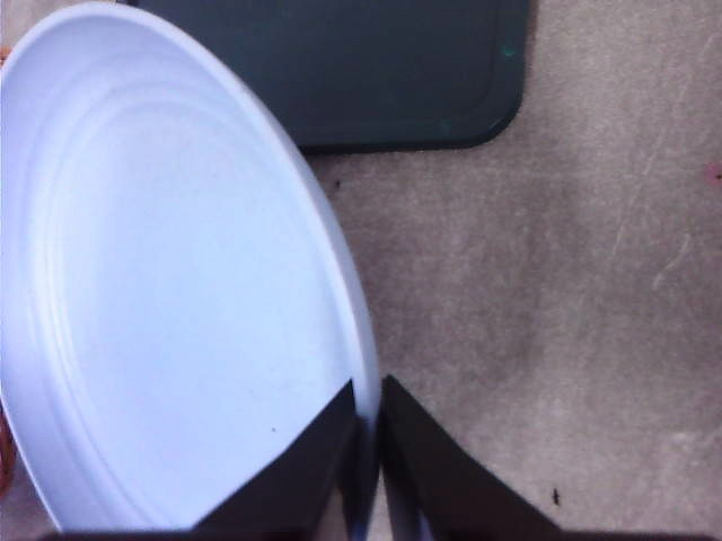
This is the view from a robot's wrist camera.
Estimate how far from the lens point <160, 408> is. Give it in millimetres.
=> 192mm
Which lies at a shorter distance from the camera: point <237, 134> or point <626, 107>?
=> Point <237, 134>
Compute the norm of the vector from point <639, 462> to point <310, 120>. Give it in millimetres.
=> 205mm
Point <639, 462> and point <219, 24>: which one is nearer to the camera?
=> Point <639, 462>
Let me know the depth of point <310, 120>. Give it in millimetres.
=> 258mm
